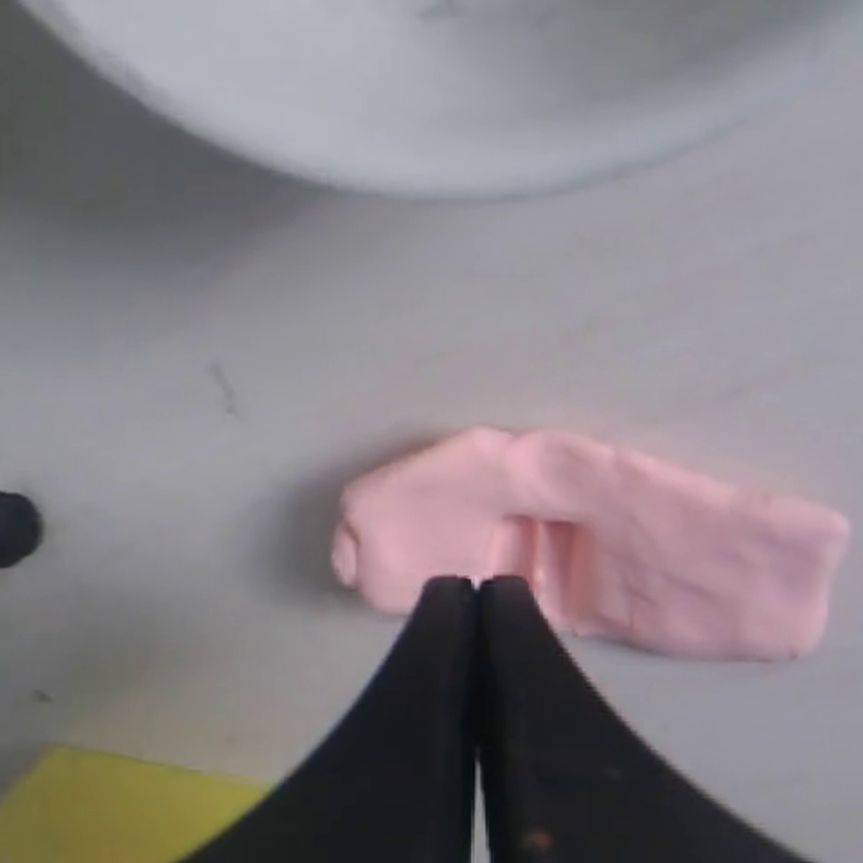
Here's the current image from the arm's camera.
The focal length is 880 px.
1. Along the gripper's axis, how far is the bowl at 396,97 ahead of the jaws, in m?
0.014 m
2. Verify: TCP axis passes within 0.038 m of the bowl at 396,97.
No
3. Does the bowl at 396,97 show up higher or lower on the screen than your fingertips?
Higher
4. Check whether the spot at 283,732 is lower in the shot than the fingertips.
Yes
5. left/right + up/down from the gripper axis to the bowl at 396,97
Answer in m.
Left by 0.010 m, then up by 0.070 m
